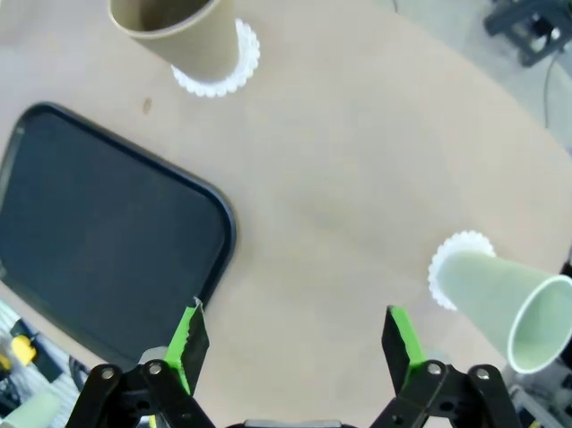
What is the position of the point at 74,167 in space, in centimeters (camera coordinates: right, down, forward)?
(-25.0, -5.6, 32.8)

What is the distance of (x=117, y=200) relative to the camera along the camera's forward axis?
1.093 feet

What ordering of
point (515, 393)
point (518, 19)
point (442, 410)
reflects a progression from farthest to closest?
point (515, 393)
point (518, 19)
point (442, 410)

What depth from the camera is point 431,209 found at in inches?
13.32

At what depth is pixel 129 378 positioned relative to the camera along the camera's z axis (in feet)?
0.284

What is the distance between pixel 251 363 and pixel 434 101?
0.371 meters

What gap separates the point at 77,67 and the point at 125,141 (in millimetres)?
134

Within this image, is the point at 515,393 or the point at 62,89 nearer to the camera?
the point at 62,89

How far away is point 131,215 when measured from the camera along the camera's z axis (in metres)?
0.335

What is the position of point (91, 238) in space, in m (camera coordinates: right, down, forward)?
(-0.231, 0.028, 0.337)

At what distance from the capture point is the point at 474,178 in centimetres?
33.5

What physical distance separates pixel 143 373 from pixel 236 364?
301 mm

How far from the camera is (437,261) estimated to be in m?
0.346

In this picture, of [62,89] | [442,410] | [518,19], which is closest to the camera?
[442,410]

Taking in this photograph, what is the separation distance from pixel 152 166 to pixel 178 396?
293 millimetres

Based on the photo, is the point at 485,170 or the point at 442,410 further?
the point at 485,170

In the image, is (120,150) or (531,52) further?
(531,52)

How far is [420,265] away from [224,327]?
9.25 inches

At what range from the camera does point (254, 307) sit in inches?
13.77

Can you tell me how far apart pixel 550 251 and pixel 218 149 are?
455mm

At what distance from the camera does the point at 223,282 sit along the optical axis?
34.6 cm

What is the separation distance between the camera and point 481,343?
1.182ft

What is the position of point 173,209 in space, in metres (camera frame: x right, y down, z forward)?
(-0.120, -0.006, 0.335)
